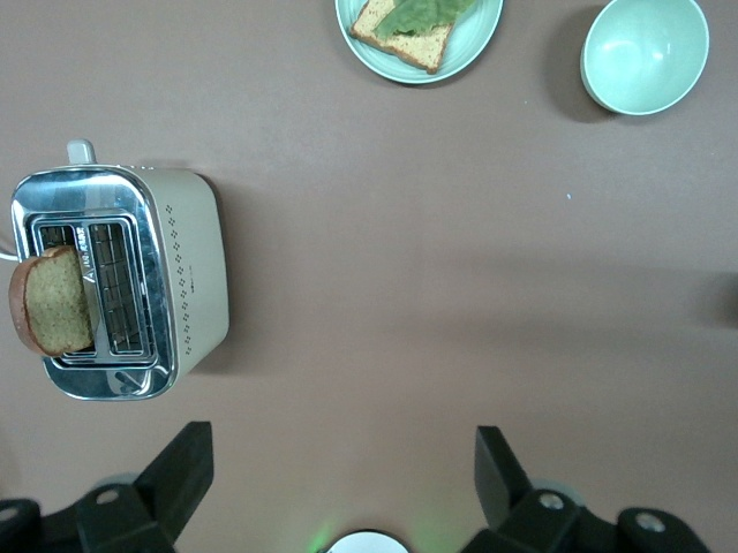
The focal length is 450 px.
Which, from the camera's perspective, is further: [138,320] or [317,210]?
[317,210]

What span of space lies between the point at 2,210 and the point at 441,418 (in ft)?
2.274

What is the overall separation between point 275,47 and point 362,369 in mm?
447

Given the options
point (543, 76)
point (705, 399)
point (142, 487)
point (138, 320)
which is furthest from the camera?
point (705, 399)

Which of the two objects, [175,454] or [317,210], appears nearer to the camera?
[175,454]

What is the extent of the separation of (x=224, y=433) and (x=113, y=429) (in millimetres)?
176

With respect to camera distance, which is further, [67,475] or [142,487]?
[67,475]

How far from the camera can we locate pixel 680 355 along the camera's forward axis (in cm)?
62.0

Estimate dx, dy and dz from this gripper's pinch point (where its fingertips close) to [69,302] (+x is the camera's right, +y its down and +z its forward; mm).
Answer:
(-301, -41, 290)

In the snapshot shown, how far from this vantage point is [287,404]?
2.184 feet

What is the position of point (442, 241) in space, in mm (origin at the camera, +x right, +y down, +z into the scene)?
(94, -54, 605)

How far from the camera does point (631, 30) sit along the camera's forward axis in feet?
1.732

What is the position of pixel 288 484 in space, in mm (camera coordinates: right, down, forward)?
(-131, 317, 694)

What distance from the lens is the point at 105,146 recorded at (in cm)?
60.1

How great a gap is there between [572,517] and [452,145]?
0.534 m

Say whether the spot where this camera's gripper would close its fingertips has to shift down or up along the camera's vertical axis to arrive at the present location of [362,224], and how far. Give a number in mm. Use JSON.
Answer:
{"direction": "up", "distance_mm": 140}

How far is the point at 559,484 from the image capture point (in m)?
0.670

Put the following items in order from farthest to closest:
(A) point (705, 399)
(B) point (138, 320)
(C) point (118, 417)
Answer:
(C) point (118, 417), (A) point (705, 399), (B) point (138, 320)

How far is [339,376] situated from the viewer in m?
0.652

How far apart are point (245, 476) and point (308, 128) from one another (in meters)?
0.530

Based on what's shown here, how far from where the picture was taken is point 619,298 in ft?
1.997

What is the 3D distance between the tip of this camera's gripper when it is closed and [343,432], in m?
0.534

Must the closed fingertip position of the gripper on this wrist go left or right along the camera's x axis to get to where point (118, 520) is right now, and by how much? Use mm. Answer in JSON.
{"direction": "left", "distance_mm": 47}

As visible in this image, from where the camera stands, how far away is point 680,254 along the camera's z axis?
1.942ft

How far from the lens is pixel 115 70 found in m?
0.581

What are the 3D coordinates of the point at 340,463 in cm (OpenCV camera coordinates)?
(-4.9, 27.9, 68.2)

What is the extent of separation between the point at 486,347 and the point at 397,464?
0.227 meters
